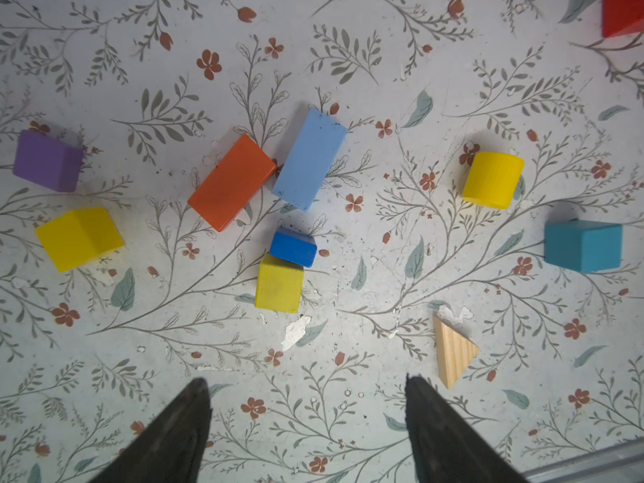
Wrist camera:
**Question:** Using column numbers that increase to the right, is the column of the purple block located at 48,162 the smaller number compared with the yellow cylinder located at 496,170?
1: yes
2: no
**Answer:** 1

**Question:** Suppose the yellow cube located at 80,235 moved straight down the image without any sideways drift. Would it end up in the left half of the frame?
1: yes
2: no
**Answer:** 1

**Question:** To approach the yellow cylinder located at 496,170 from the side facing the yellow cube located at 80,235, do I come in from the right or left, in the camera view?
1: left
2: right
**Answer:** 1

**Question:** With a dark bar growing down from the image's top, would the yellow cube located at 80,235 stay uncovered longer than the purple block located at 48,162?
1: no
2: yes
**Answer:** 2

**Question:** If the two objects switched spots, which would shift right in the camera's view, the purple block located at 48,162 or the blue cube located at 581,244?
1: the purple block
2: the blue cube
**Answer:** 1

